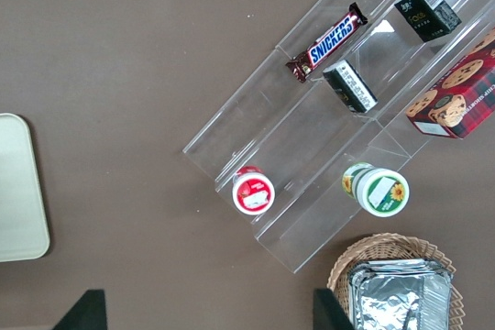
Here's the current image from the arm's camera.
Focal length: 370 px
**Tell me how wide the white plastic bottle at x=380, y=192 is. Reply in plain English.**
Roughly 4.8cm.

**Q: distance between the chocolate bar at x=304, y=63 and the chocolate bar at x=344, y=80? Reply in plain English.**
Just about 7.4cm.

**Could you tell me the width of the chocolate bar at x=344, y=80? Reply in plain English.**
About 3.6cm, judging by the image.

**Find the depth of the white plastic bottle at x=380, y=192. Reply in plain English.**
I'd say 38.5cm.

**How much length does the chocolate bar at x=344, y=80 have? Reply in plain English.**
My estimate is 7.0cm.

